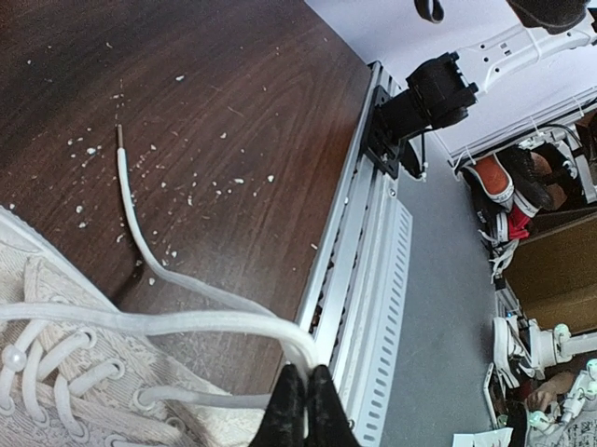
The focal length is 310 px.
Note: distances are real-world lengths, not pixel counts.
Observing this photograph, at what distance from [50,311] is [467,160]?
75.7cm

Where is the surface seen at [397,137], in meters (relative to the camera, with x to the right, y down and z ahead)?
(0.129, -0.136, 0.419)

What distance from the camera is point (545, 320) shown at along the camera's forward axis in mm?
1871

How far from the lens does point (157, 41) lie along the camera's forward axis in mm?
220

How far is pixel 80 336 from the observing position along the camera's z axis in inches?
3.94

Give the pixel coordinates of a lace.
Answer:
[187, 321]

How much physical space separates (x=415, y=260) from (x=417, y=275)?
20 millimetres

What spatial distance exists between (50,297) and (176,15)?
0.287 meters

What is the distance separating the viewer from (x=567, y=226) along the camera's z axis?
84.96 inches

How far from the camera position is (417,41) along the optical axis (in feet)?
1.677

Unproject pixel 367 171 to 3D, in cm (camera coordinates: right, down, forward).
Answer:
(7.5, -7.6, 37.8)

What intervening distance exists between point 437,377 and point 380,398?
125mm

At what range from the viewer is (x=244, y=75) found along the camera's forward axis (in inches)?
11.11

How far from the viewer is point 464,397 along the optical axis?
0.377m

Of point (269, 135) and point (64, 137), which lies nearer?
point (64, 137)

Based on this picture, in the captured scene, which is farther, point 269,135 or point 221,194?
point 269,135

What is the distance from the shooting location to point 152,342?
0.468ft

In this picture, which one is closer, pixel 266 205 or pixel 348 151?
pixel 266 205
